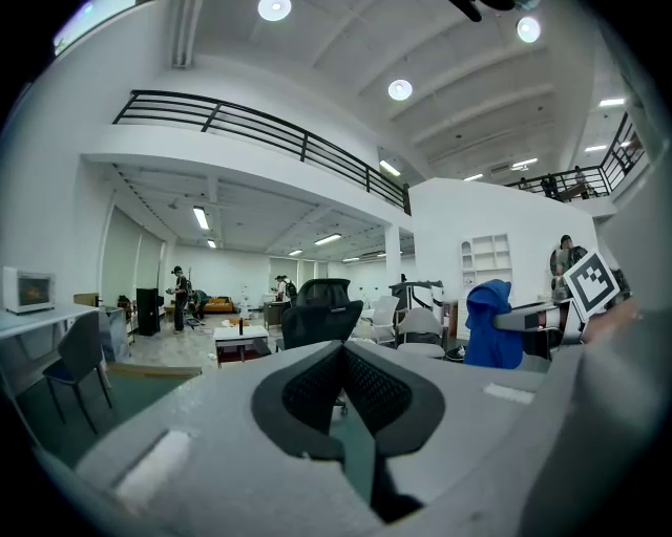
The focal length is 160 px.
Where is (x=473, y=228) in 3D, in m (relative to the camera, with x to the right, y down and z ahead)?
(2.868, -0.801, 2.733)

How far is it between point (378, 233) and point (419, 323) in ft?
10.48

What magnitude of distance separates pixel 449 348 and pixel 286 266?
19.923 feet

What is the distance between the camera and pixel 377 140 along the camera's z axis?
11.952 feet

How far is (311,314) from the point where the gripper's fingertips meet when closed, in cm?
67.4

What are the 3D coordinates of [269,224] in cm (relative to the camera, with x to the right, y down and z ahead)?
(-187.5, -111.2, 405.5)

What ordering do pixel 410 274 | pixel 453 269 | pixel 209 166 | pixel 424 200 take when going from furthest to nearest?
pixel 410 274 > pixel 424 200 > pixel 453 269 > pixel 209 166

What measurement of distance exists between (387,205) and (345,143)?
1722mm

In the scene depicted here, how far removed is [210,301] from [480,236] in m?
8.79

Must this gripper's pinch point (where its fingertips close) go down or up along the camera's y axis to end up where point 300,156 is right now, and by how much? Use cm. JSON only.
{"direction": "up", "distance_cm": 184.1}

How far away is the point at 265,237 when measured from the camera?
510.6cm

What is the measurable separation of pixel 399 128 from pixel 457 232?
4.09 m

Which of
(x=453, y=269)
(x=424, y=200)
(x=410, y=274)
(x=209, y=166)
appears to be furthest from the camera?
(x=410, y=274)

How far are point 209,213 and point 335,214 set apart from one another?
2995mm

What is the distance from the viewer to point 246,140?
5.841 feet

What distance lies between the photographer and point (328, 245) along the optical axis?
6.01 metres

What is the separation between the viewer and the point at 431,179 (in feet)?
11.81

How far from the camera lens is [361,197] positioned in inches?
110.02

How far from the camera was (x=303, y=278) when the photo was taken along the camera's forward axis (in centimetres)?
670.0

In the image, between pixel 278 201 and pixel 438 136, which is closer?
pixel 278 201

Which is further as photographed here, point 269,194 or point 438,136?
point 438,136

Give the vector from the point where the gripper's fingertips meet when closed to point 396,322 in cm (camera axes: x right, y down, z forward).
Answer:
(83.8, 77.6, 204.7)

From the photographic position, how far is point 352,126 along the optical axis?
127.92 inches

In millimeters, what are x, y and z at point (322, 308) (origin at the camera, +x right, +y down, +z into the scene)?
(-75, 213, 762)

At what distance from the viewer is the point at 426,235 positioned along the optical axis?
3594 millimetres

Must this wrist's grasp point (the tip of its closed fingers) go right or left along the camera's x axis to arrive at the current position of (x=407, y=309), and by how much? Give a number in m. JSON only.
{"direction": "right", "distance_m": 1.074}
